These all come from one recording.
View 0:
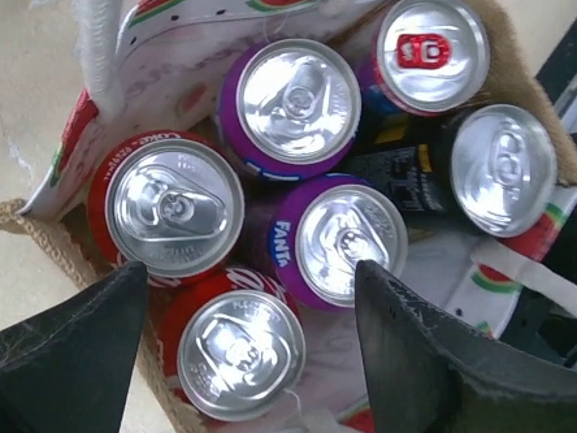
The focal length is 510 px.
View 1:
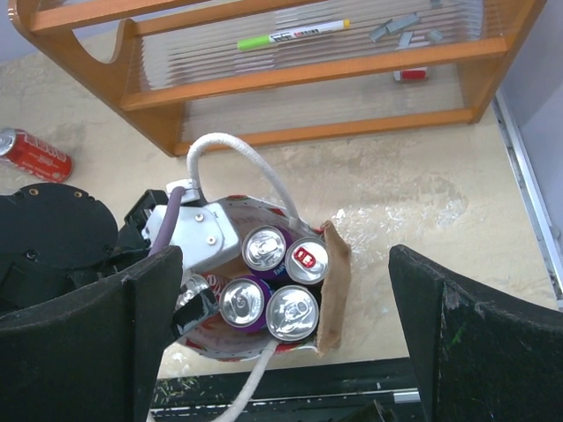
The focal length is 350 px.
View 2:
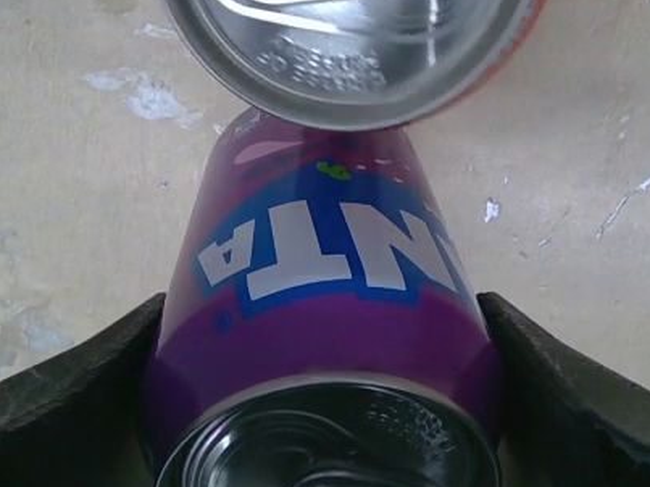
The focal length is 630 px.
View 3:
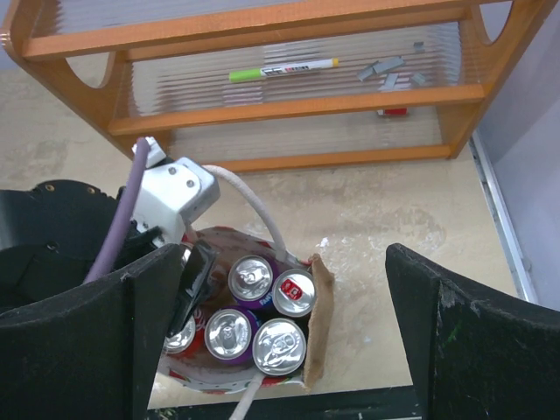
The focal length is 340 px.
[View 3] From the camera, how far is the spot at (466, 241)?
Roughly 49.1 cm.
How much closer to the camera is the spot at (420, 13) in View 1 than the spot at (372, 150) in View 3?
13.7 cm.
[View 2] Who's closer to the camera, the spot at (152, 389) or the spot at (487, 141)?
The spot at (152, 389).
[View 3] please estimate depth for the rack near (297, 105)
Roughly 41.8 cm.
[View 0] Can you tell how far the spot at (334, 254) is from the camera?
Roughly 22.1 cm.
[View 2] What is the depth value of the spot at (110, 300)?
Roughly 26.2 cm.
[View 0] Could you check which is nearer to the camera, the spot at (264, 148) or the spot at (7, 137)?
The spot at (264, 148).
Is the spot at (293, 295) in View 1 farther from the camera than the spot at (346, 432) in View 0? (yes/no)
Yes.
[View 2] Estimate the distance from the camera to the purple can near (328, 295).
Roughly 9.6 cm.
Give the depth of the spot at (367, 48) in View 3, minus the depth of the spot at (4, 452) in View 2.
35.8 cm.
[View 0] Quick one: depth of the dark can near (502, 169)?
Roughly 20.9 cm.
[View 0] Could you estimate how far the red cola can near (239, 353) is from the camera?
Roughly 20.6 cm.
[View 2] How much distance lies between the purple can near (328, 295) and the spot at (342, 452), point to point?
Roughly 2.3 cm.
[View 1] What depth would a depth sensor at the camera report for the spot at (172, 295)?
Roughly 13.8 cm.
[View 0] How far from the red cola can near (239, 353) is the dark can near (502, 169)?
Roughly 13.1 cm.
